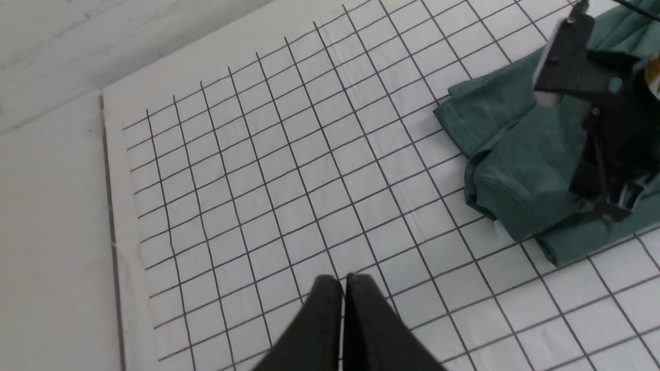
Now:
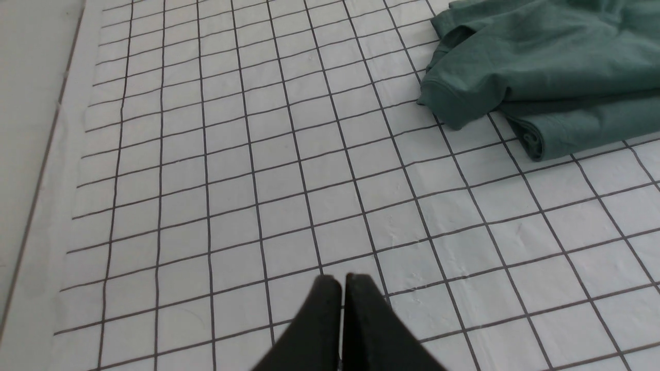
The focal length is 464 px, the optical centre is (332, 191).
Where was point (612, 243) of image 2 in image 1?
[628, 342]
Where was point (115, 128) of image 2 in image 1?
[170, 263]
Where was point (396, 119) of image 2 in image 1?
[418, 225]
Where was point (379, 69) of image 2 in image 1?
[393, 169]
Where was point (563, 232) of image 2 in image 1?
[583, 334]
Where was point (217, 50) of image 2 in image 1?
[240, 165]
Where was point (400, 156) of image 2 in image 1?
[427, 267]
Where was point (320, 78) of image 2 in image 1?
[340, 185]
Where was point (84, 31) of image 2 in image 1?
[114, 155]
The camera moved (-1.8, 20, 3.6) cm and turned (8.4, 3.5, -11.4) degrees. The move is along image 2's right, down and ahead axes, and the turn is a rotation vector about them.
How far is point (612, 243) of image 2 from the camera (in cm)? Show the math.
Same point in image 1: (628, 342)
Lens distortion: small
Corrected for the turn = (628, 342) rotated by (-8.4, -3.5, 11.4) degrees = (565, 471)
Disparity in y = 471 - 243 = 228 px
Pixels from centre = 471 - 191 = 280 px
Depth = (focal length · move down - pixels from centre · move ahead) / disparity = (464 · 20 - 280 · 3.6) / 228 = (9280 - 1008) / 228 = 8272 / 228 = 36.3 cm
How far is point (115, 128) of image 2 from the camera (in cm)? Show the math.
Same point in image 1: (170, 263)
Lens distortion: small
Corrected for the turn = (170, 263) rotated by (-8.4, -3.5, 11.4) degrees = (114, 298)
Disparity in y = 298 - 128 = 170 px
Pixels from centre = 298 - 191 = 107 px
Depth = (focal length · move down - pixels from centre · move ahead) / disparity = (464 · 20 - 107 · 3.6) / 170 = (9280 - 385.2) / 170 = 8894.8 / 170 = 52.3 cm
